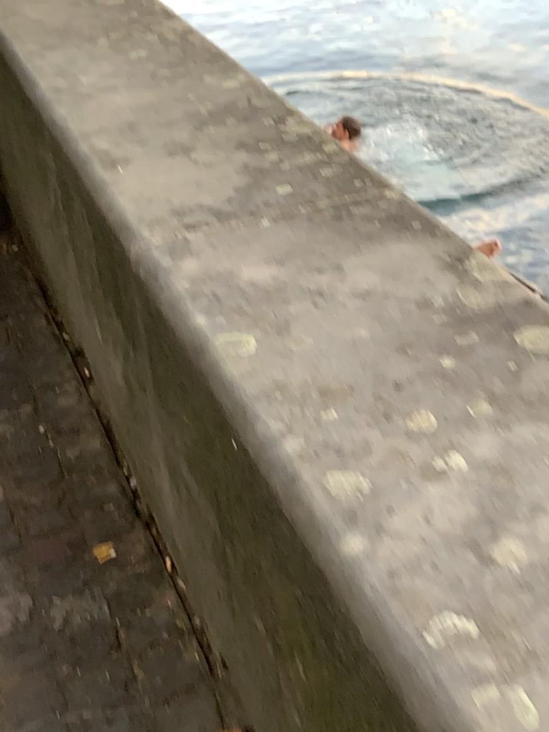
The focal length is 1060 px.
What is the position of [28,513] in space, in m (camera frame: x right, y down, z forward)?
(-0.50, 0.30, 2.22)

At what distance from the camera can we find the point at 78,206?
1978mm

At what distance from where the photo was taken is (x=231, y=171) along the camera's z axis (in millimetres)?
1740

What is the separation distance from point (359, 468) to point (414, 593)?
0.18 metres

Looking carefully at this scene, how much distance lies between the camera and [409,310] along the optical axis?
51.7 inches

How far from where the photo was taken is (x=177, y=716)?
1.73 m

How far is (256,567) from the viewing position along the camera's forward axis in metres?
1.22

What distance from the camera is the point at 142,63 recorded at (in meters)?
2.29

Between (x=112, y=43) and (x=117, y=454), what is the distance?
93cm

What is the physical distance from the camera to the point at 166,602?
194cm

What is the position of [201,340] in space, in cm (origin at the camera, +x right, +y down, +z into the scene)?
(-9, -3, 131)

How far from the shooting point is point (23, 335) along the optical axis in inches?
115

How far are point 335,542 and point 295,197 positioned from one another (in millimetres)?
785

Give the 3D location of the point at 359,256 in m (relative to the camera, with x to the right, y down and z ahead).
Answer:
(0.12, -0.15, 1.45)

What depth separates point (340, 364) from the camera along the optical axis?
48.3 inches
